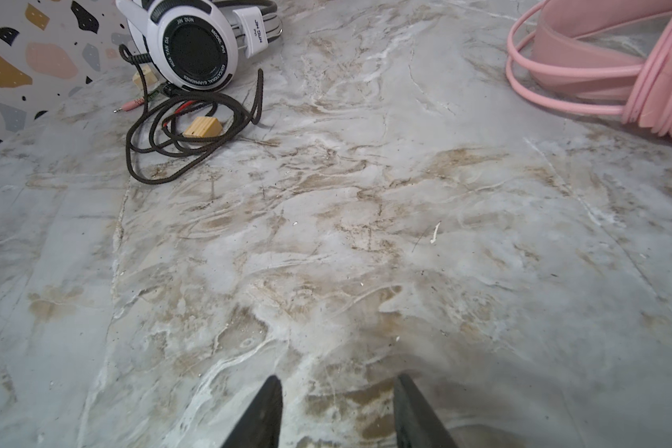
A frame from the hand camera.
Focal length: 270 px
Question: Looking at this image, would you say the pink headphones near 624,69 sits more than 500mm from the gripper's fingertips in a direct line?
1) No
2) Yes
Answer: 1

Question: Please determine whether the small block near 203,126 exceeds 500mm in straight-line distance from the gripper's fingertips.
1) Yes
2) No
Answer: 2

